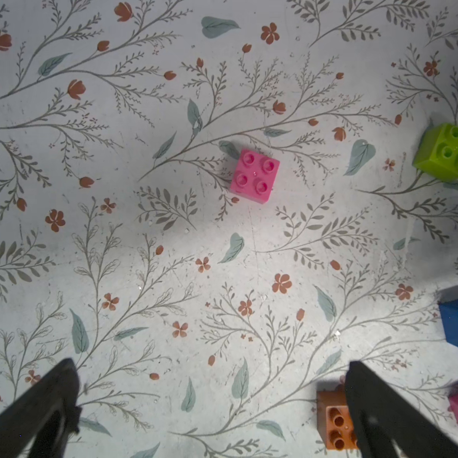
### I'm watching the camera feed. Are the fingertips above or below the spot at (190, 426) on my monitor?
above

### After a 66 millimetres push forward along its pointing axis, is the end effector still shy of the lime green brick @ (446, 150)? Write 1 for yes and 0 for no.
1

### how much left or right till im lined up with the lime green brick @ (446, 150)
177 millimetres right

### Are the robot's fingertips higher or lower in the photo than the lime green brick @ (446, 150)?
lower

